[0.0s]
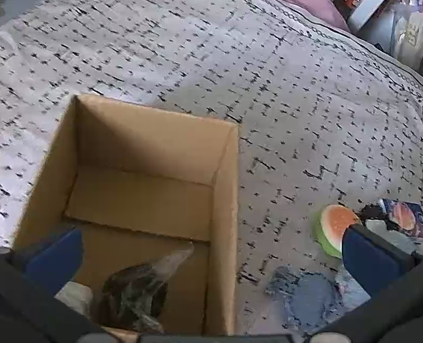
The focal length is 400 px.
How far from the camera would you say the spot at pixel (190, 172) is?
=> The estimated depth of the spot at pixel (190, 172) from the camera is 15.5 inches.
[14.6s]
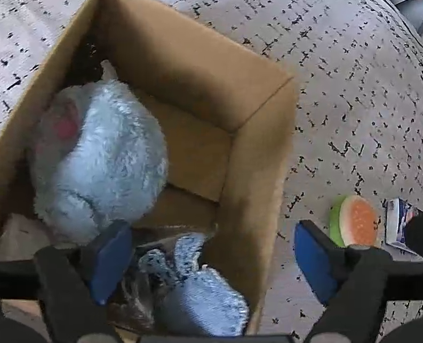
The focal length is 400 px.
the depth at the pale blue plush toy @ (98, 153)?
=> The distance from the camera to the pale blue plush toy @ (98, 153) is 8.1 inches.
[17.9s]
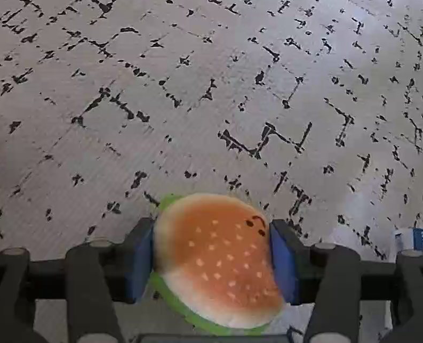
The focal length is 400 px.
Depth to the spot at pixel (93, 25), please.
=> The photo places the spot at pixel (93, 25) at a depth of 8.0 inches.
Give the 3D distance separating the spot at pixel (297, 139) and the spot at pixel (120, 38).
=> The direct distance between the spot at pixel (297, 139) and the spot at pixel (120, 38) works out to 4.4 inches.
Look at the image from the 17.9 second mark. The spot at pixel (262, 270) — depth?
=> The spot at pixel (262, 270) sits 5.1 inches from the camera.
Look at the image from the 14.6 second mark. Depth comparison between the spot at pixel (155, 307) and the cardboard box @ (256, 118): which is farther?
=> When the spot at pixel (155, 307) and the cardboard box @ (256, 118) are compared by camera distance, the farther is the cardboard box @ (256, 118).
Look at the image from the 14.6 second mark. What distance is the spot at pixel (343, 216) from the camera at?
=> From the lens, the spot at pixel (343, 216) is about 13.5 inches away.
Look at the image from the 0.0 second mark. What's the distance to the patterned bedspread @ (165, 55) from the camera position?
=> The estimated depth of the patterned bedspread @ (165, 55) from the camera is 21.4 inches.
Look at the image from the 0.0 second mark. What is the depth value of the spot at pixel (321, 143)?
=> The camera's distance to the spot at pixel (321, 143) comes out to 19.6 inches.
